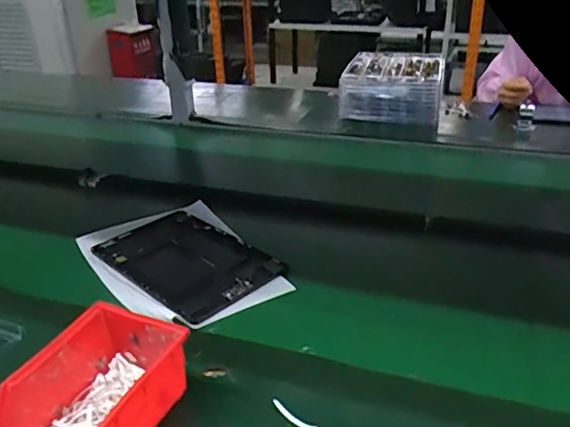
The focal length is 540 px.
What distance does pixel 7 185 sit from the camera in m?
1.050

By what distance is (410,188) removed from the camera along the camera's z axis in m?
1.237

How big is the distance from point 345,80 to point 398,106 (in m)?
0.144

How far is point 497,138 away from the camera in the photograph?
51.51 inches

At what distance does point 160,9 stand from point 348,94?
0.479m

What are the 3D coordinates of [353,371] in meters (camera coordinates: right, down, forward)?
(0.067, 0.156, 0.534)

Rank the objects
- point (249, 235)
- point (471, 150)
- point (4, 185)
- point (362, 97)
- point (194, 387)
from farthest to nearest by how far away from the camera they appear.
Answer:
point (362, 97) → point (471, 150) → point (4, 185) → point (249, 235) → point (194, 387)

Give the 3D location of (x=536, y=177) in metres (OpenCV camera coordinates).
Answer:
(0.570, -0.082, 1.234)

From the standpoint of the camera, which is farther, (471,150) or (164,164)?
(164,164)

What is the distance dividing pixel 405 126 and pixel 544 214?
0.384m

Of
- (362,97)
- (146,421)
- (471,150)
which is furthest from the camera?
(362,97)

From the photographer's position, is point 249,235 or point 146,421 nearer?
point 146,421

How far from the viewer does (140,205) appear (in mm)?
900

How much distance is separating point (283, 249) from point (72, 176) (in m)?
0.426

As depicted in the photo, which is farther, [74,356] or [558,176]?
[558,176]

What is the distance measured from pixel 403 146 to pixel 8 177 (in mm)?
815

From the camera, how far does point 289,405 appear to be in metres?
0.490

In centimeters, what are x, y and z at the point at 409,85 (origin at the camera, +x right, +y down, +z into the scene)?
(30.3, -31.2, 132.6)

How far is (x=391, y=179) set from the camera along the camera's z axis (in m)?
1.220

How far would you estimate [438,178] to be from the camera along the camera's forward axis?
1227 millimetres

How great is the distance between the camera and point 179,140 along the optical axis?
1.291 metres

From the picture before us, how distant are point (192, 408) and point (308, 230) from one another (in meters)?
0.418

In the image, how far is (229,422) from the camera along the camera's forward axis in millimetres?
484
